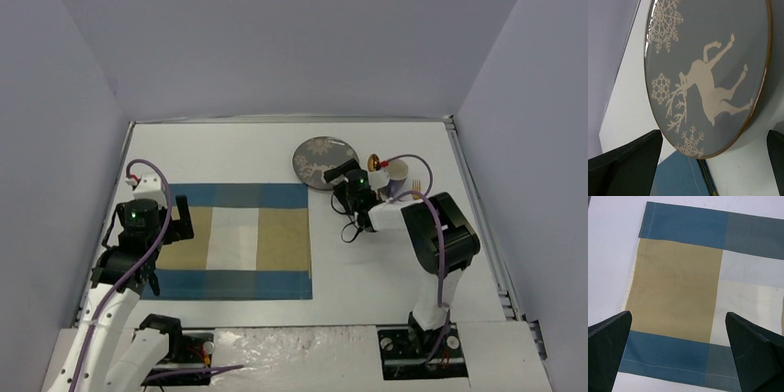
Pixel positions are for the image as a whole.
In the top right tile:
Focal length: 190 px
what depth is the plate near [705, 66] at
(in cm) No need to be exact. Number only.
19
